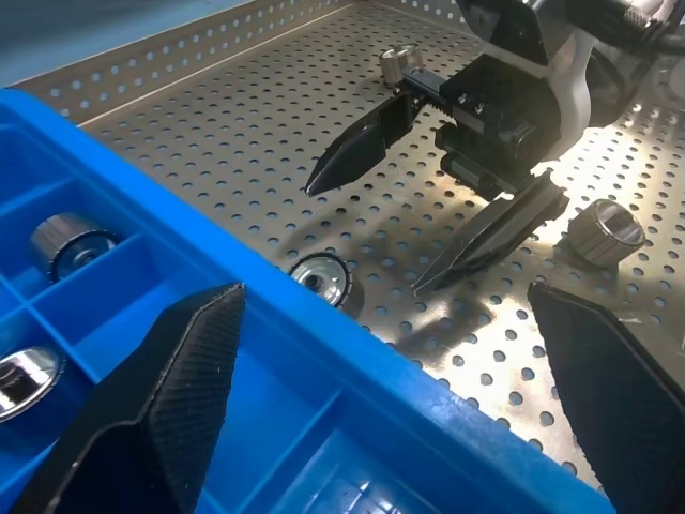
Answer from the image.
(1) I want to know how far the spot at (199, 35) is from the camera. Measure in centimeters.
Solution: 35.9
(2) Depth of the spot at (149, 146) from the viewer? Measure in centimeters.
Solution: 29.7
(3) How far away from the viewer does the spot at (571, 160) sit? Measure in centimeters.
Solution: 32.6
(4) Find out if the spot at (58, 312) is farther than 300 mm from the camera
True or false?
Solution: False.
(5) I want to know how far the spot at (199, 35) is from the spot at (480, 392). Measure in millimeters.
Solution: 358
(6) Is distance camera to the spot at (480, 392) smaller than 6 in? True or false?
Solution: False.
